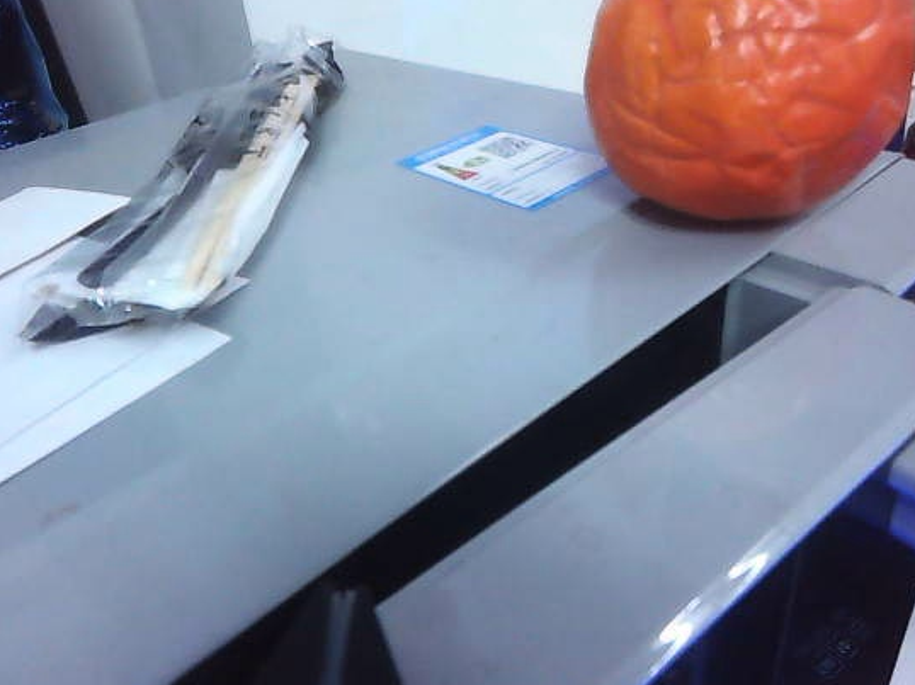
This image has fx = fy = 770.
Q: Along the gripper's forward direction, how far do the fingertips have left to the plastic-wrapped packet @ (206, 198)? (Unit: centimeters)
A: ~15.2 centimeters
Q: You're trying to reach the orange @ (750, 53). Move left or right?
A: Right
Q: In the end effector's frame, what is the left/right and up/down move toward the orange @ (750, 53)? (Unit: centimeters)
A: Right: 7.8 centimeters; up: 4.5 centimeters
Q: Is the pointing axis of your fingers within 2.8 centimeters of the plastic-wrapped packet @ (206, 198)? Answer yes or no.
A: No
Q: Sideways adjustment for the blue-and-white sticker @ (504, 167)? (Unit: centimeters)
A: Right: 3.6 centimeters
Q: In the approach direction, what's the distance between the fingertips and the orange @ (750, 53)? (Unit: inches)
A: ~4.0 inches
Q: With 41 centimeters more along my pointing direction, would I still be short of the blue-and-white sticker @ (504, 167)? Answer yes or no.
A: No
